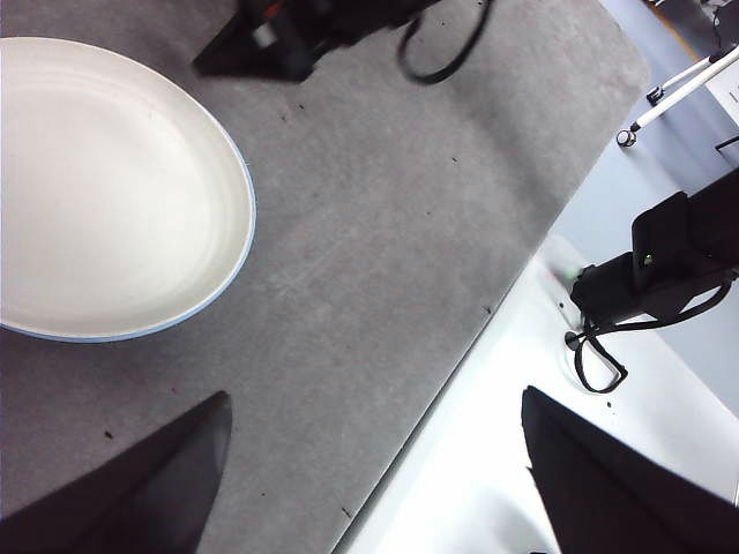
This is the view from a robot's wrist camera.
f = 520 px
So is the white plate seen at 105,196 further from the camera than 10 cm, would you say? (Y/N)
Y

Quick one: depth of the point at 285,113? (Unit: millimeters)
447 mm

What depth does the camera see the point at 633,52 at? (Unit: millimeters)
824 mm

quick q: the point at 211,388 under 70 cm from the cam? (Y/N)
Y

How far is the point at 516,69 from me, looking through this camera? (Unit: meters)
0.647 m

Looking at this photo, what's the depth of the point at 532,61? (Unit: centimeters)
67.2 cm

